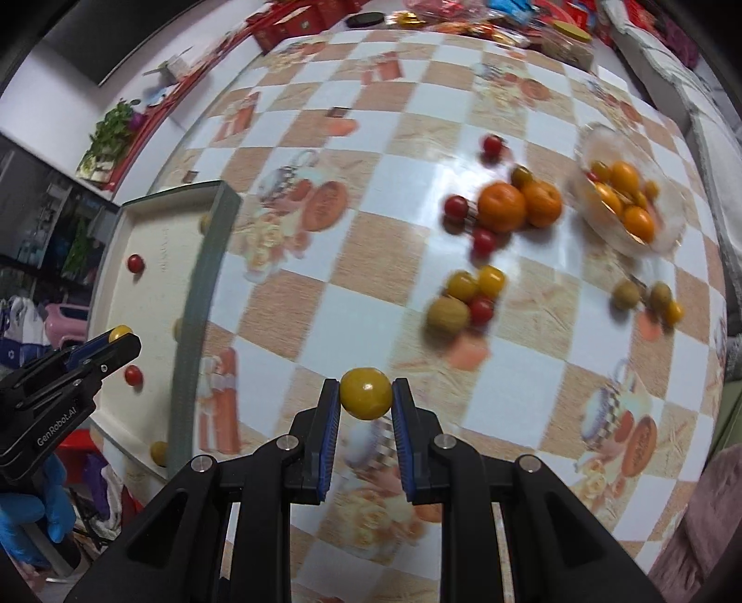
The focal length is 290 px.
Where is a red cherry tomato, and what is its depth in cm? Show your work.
Location: (480, 306)
Edges: (481, 295), (481, 325)
Span in pixels = 325 - 295 = 30 px
Actual span ≈ 1.9 cm
Depth = focal length × actual span / span in pixels = 290 × 1.9 / 30 = 18.4 cm
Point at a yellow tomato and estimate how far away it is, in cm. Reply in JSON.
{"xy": [493, 279], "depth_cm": 17.4}
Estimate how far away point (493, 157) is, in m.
0.209
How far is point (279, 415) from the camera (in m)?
0.205
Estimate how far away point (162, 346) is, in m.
0.240
